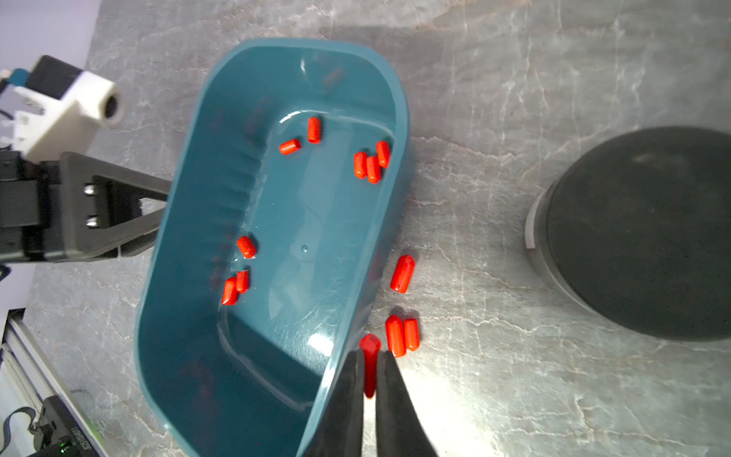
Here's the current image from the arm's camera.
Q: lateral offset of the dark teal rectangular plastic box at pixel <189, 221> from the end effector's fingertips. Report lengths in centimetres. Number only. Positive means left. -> 14.0
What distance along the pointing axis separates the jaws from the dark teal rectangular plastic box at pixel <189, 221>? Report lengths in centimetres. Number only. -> 11.6
